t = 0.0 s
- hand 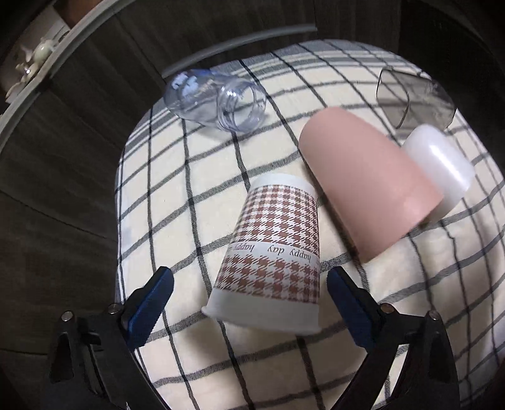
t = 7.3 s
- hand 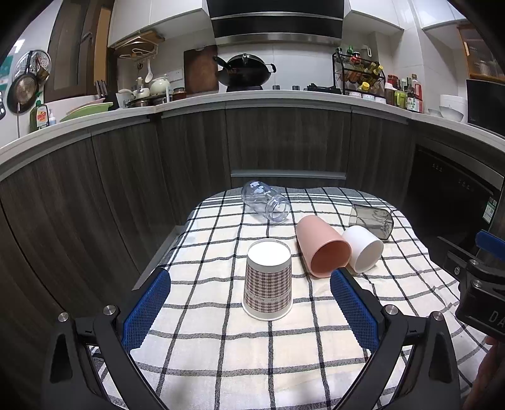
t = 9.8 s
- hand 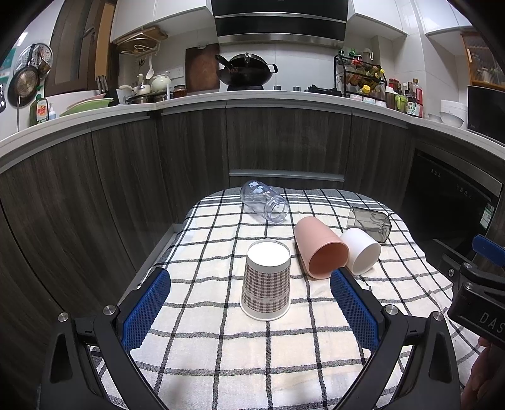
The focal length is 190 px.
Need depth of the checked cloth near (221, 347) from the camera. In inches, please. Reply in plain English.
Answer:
The camera sees the checked cloth near (221, 347) at a depth of 7.5 inches.
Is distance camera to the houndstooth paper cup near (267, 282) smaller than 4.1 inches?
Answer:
Nope.
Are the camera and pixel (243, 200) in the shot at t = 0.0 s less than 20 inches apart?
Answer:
Yep.
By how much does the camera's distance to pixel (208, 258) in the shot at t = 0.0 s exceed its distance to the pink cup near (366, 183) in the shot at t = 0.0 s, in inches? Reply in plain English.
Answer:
How much farther pixel (208, 258) in the shot at t = 0.0 s is than the pink cup near (366, 183) in the shot at t = 0.0 s from the camera: 2.8 inches.
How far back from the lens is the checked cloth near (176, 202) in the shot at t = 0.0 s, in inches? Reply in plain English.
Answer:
Seen from the camera, the checked cloth near (176, 202) in the shot at t = 0.0 s lies at a depth of 7.6 inches.
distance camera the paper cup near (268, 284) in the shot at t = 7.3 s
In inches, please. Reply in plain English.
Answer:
The distance between the camera and the paper cup near (268, 284) in the shot at t = 7.3 s comes out to 7.9 inches.
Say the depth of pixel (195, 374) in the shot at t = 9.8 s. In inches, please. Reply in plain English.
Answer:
The z-distance from the camera to pixel (195, 374) in the shot at t = 9.8 s is 6.1 inches.
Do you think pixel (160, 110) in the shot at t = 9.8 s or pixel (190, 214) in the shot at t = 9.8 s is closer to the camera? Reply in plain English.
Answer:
Comparing pixel (160, 110) in the shot at t = 9.8 s and pixel (190, 214) in the shot at t = 9.8 s, the smaller distance from the camera belongs to pixel (190, 214) in the shot at t = 9.8 s.
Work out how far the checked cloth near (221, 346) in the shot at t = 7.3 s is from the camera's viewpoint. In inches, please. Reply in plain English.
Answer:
As far as I can tell, the checked cloth near (221, 346) in the shot at t = 7.3 s is 7.5 inches from the camera.
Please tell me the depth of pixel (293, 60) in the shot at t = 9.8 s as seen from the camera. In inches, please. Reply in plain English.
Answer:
The depth of pixel (293, 60) in the shot at t = 9.8 s is 40.3 inches.
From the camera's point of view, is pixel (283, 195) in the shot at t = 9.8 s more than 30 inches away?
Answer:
Nope.
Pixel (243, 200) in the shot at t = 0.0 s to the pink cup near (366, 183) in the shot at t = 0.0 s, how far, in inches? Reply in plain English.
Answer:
Pixel (243, 200) in the shot at t = 0.0 s and the pink cup near (366, 183) in the shot at t = 0.0 s sit about 4.2 inches from each other.
